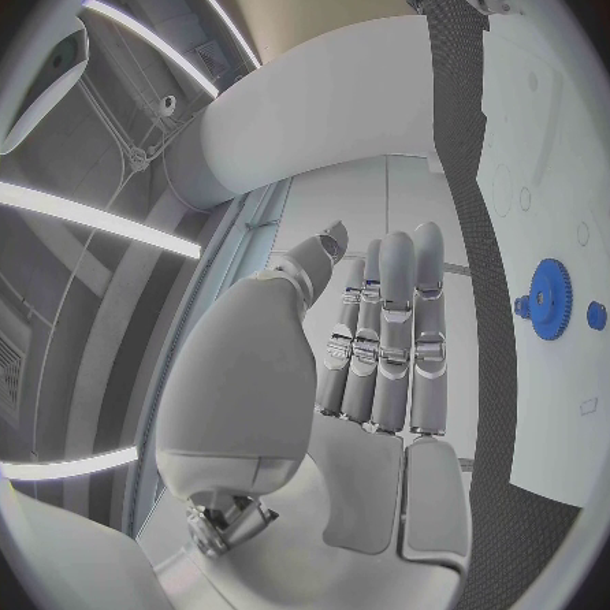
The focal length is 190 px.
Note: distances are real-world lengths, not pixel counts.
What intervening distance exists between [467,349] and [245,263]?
2.166 meters

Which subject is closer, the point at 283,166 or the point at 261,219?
the point at 283,166

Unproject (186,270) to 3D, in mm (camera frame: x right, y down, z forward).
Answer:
(-1282, -306, 1762)

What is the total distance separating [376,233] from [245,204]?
189.0cm

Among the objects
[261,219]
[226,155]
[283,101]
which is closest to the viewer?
[283,101]

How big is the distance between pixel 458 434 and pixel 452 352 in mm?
355

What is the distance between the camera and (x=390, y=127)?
861 millimetres

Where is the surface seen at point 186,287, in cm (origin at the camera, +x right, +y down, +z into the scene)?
(-118.1, -14.0, 163.2)

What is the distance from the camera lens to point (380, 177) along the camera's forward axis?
1.411 meters

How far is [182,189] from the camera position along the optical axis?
5.102 ft

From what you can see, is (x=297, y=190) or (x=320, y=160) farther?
(x=297, y=190)

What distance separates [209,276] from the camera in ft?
6.227

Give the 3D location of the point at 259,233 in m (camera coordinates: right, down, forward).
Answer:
(-0.583, -0.733, 2.252)

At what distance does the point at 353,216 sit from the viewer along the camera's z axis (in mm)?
1333

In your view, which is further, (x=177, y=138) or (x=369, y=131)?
(x=177, y=138)

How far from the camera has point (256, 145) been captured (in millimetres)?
1181

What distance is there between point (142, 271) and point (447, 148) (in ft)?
7.395

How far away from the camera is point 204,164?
4.448 ft

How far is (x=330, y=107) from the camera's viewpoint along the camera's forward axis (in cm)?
86.8

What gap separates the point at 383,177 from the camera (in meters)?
1.402

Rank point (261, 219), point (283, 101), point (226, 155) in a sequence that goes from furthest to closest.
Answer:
point (261, 219) > point (226, 155) > point (283, 101)

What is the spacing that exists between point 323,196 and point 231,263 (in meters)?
1.305

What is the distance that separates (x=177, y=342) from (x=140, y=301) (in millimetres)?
509
